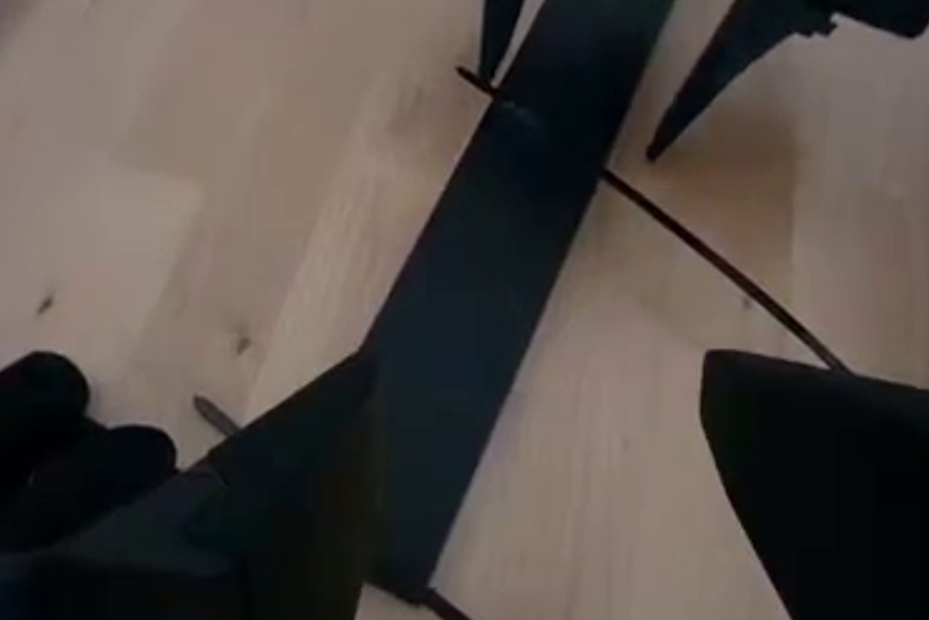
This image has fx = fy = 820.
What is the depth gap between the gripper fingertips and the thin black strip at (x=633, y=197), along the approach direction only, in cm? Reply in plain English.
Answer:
The thin black strip at (x=633, y=197) lies ahead of the gripper tips, along the gripper axis, by 19.4 cm.
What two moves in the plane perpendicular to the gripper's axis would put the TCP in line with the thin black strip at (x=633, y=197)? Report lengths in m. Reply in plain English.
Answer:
To center the thin black strip at (x=633, y=197) on the tool axis, the gripper moves 0.046 m right and 0.031 m down.
